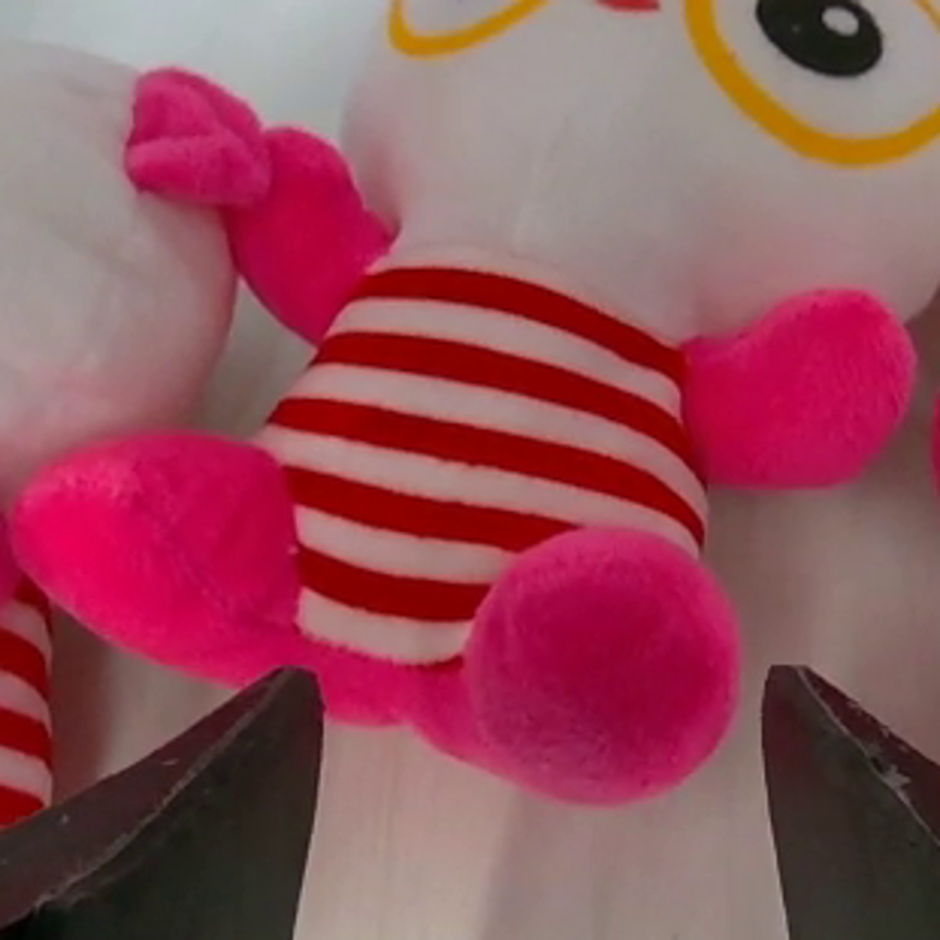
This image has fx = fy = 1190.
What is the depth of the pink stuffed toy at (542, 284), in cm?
19.1
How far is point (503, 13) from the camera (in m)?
0.199
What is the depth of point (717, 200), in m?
0.186
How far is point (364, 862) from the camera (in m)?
0.225
